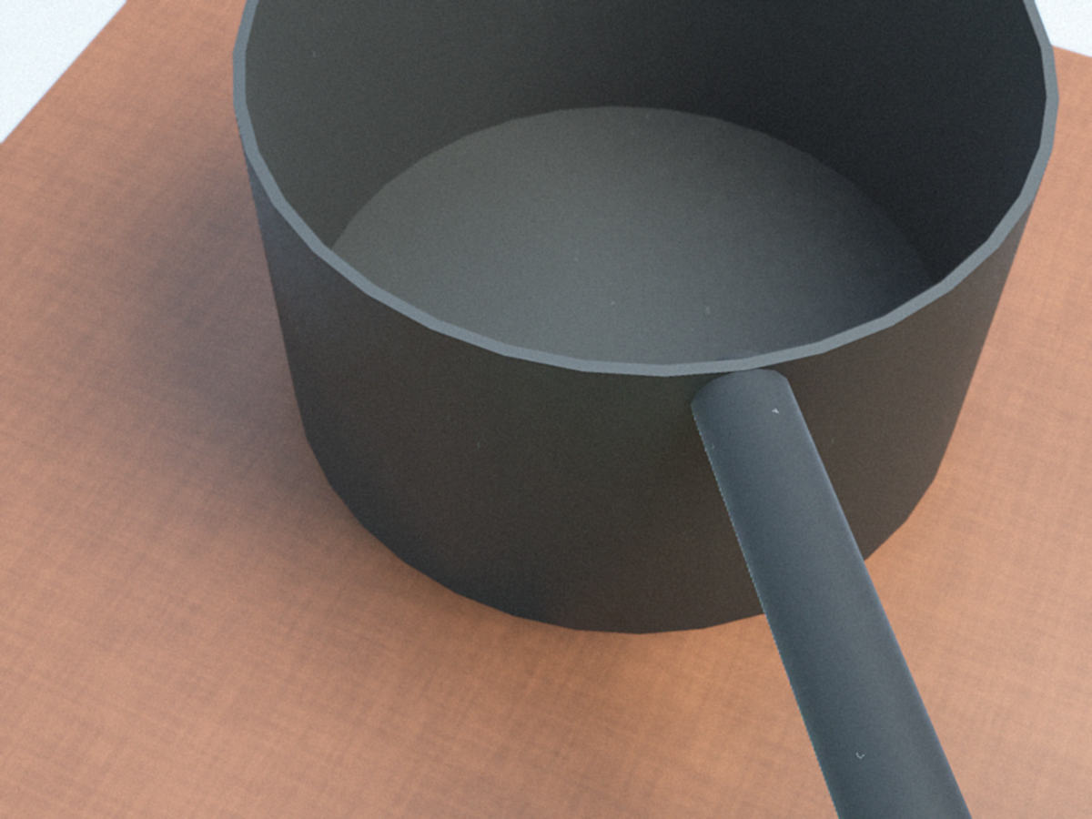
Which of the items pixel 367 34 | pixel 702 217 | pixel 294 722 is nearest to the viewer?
pixel 294 722

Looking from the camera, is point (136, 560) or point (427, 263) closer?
point (136, 560)

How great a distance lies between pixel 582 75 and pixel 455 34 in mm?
50

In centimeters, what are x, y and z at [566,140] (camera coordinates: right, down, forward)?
(0.6, -8.5, 59.8)

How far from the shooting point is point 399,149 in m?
0.58

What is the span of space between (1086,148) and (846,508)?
0.19 meters

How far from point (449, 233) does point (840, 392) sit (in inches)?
7.27

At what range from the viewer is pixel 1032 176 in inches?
17.24

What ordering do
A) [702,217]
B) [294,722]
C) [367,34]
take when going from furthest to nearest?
[702,217] > [367,34] > [294,722]

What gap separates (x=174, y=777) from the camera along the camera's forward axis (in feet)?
1.55

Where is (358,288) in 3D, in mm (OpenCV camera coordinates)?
(-41, -27, 418)

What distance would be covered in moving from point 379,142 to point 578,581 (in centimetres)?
16.6

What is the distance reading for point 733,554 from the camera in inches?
18.49

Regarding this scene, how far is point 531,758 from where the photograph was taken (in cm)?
47.6

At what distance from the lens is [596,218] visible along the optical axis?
1.899 ft

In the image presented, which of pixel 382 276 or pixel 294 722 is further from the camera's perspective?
pixel 382 276

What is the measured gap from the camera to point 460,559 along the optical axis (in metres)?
0.49

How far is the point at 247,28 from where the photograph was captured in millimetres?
466

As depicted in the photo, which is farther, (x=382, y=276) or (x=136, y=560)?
(x=382, y=276)

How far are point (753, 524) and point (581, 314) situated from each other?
188 millimetres

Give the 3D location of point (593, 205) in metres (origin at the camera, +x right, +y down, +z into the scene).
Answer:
(0.015, -0.063, 0.582)

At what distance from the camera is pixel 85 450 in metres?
0.53

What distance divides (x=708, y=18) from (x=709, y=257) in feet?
0.24
